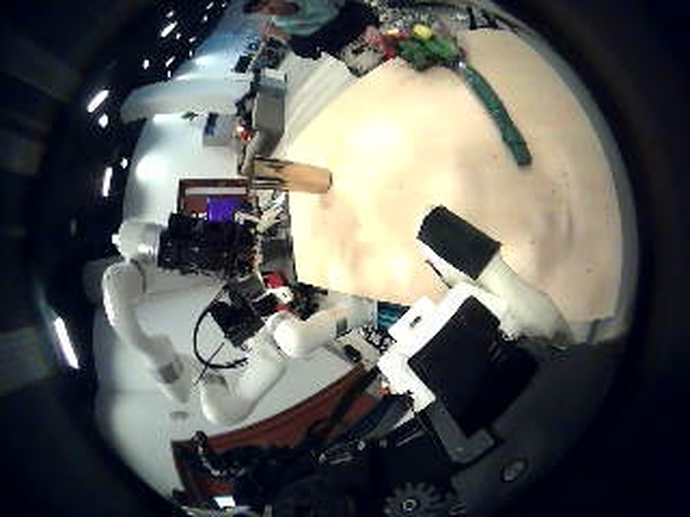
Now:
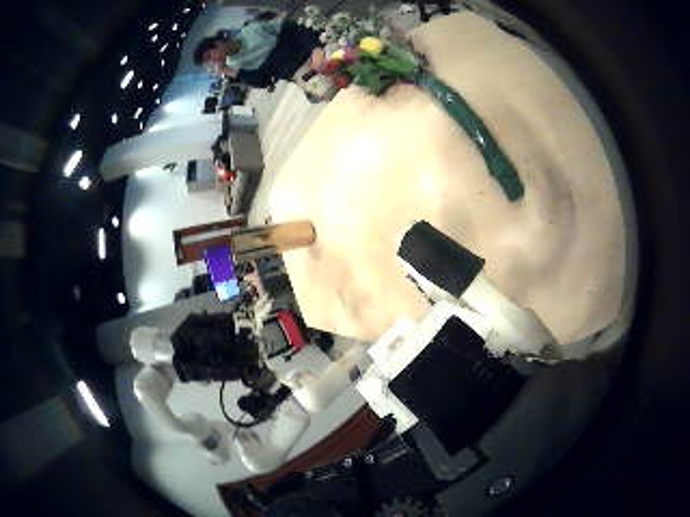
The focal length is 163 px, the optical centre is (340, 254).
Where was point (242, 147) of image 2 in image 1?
[266, 109]
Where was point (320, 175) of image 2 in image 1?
[348, 129]
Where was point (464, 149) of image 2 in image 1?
[484, 122]
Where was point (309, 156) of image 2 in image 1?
[341, 112]
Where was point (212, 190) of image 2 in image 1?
[227, 146]
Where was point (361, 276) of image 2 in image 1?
[368, 224]
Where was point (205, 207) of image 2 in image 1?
[217, 162]
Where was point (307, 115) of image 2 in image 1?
[340, 86]
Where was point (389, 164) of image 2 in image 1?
[416, 125]
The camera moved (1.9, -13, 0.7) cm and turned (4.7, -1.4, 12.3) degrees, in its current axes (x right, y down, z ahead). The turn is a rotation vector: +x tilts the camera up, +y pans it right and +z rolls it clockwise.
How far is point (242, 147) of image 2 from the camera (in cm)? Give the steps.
In image 1: (266, 109)
Lens distortion: too large to triangulate
Depth ≈ 225.4 cm
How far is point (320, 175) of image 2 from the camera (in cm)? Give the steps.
In image 1: (348, 129)
Lens distortion: too large to triangulate
Depth ≈ 51.0 cm
